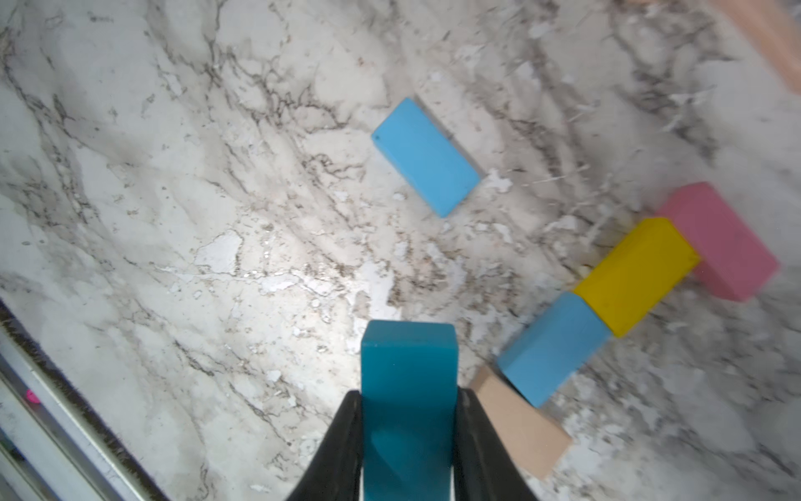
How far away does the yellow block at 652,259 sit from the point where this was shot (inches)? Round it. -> Around 6 inches
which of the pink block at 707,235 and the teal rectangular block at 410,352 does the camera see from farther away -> The pink block
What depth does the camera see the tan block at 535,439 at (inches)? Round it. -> Around 6 inches
